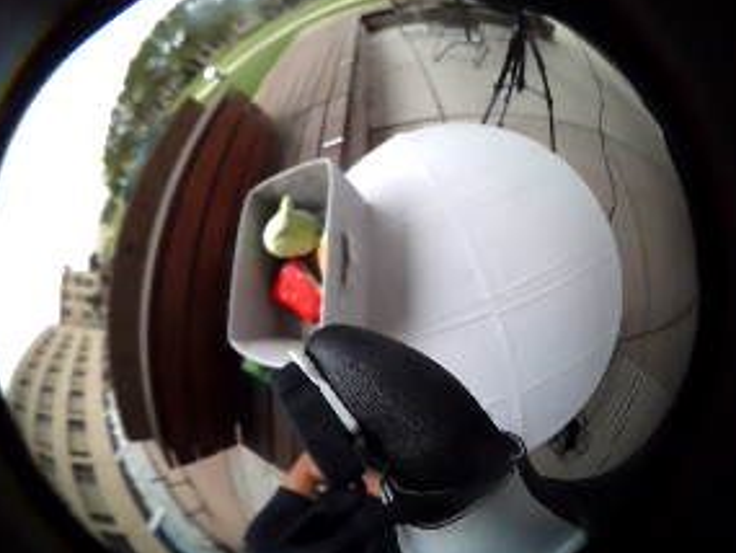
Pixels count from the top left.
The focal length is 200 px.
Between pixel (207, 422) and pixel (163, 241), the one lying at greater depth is pixel (207, 422).
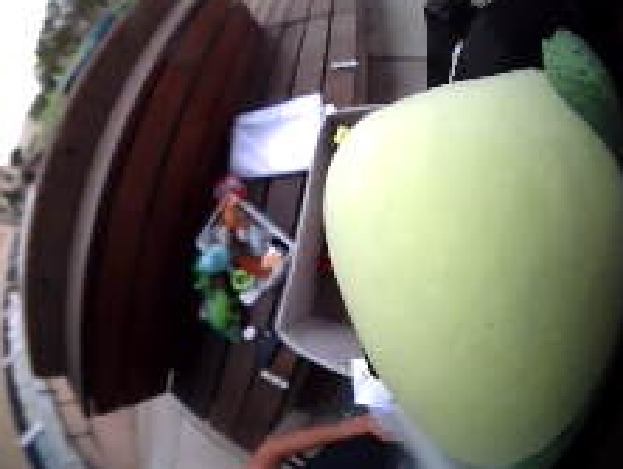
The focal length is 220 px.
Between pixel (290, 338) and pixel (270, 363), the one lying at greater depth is pixel (270, 363).
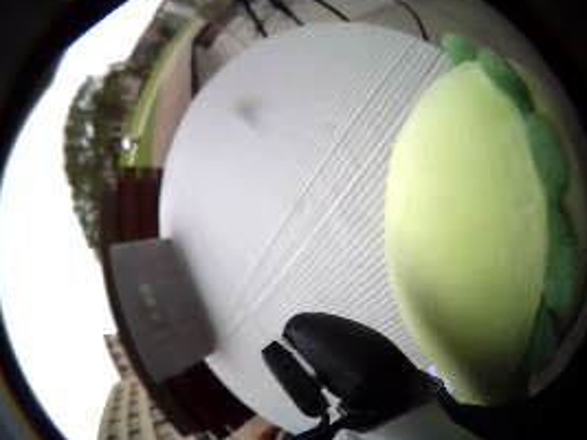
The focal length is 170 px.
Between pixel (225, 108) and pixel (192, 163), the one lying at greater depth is pixel (192, 163).
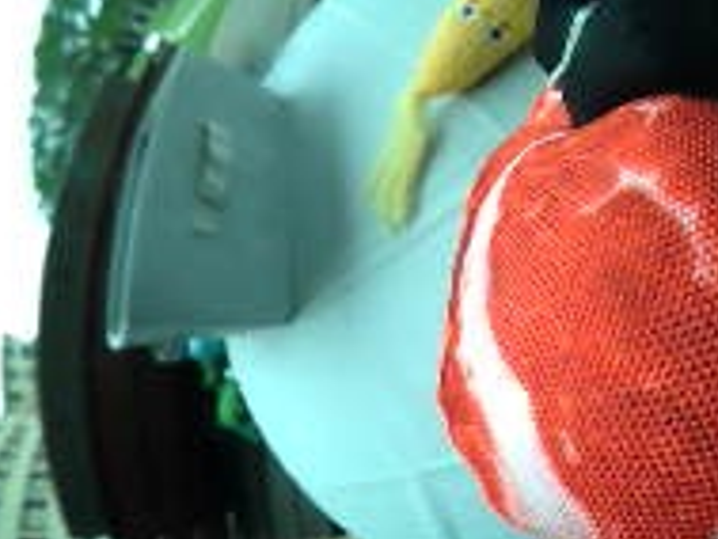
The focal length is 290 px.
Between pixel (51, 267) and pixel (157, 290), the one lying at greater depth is pixel (51, 267).
